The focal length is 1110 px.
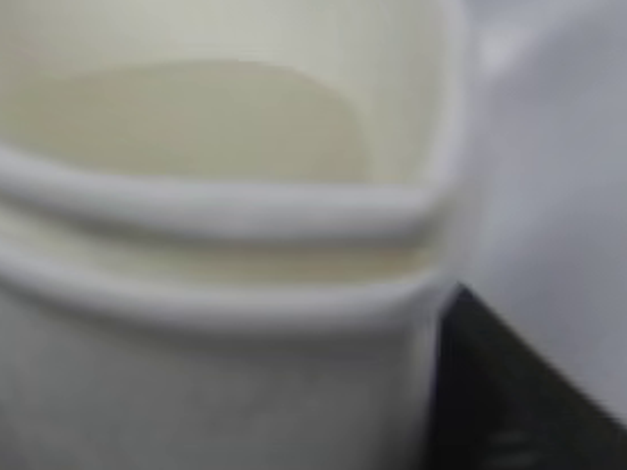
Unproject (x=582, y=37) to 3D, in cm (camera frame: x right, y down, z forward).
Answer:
(6.9, -5.2, 29.5)

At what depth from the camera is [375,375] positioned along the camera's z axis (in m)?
0.094

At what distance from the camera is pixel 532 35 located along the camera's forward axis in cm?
29.7

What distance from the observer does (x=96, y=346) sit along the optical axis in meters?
0.084

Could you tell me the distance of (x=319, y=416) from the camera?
91mm

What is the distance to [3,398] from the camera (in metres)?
0.090

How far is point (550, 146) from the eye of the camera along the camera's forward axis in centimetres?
26.8

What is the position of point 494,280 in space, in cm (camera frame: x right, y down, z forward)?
(3.7, 0.9, 24.3)

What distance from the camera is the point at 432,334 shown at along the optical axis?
0.105 metres

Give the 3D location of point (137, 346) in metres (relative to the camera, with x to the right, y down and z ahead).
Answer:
(-0.013, 0.008, 0.083)

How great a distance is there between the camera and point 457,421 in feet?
0.320

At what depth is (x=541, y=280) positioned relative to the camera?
242 millimetres
